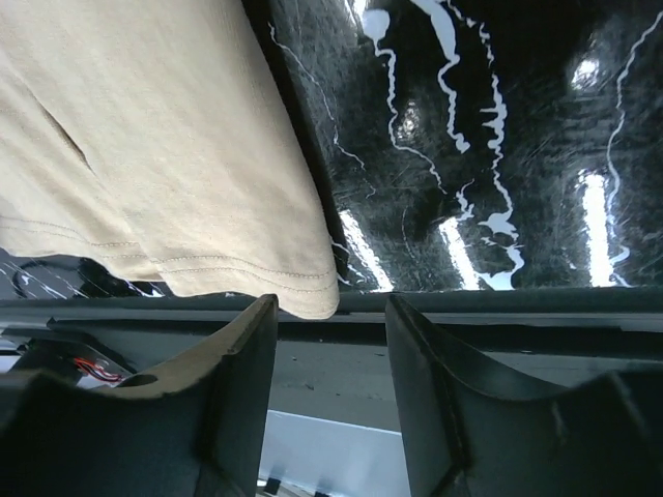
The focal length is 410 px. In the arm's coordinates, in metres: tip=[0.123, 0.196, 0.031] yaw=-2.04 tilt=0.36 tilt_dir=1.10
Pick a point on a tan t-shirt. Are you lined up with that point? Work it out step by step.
Tan t-shirt: pixel (308, 287)
Spot straight below the gripper: (352, 256)
Error right in the image ≈ -0.016 m
Error up in the image ≈ -0.015 m
Image right, in the arm's axes = (cos(yaw), sin(yaw)) = (cos(-2.04), sin(-2.04)) = (-0.452, -0.892)
Image up, in the arm's axes = (-sin(yaw), cos(yaw)) = (0.892, -0.452)
Move = error right × image right + error up × image up = -0.016 × (-0.452, -0.892) + (-0.015) × (0.892, -0.452) = (-0.006, 0.021) m
New position = tip + move = (0.123, 0.196) + (-0.006, 0.021) = (0.117, 0.217) m
Distance to move = √((-0.006)² + 0.021²) = 0.022 m
Lined up (within 0.02 m)? 0.022 ≥ 0.02, so no
